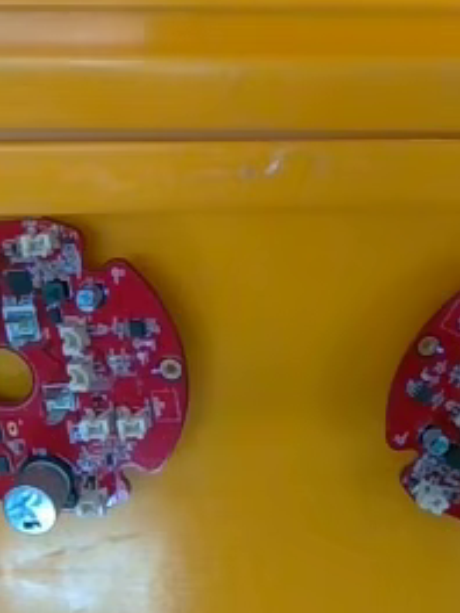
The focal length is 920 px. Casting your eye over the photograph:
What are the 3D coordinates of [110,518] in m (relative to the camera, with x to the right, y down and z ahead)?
(-0.038, 0.067, 0.292)

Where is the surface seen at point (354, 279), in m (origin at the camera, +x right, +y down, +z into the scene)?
(0.036, -0.008, 0.264)

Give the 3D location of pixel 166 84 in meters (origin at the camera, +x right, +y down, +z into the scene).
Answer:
(-0.013, -0.044, 0.181)

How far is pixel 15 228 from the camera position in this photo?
246 mm

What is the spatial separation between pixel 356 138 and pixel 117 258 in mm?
85

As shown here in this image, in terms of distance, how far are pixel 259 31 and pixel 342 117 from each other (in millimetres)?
55

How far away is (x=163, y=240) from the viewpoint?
25.8 centimetres

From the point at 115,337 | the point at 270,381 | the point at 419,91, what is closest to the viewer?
the point at 419,91

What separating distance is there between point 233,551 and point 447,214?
12.8 centimetres

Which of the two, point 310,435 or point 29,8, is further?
point 310,435

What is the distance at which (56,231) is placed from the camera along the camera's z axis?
24.4cm

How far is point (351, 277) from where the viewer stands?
0.264 meters

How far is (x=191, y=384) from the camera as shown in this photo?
0.275 m

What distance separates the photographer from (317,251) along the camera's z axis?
26.1cm

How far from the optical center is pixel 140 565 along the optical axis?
0.299 m

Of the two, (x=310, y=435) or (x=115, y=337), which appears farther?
(x=310, y=435)

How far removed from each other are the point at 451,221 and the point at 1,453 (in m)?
0.149

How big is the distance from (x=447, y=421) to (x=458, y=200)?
96mm

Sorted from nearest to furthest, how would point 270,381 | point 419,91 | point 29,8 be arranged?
point 419,91 < point 29,8 < point 270,381

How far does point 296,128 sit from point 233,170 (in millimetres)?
15

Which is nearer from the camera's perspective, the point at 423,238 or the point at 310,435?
the point at 423,238

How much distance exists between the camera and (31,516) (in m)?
0.261

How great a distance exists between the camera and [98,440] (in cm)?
26.3
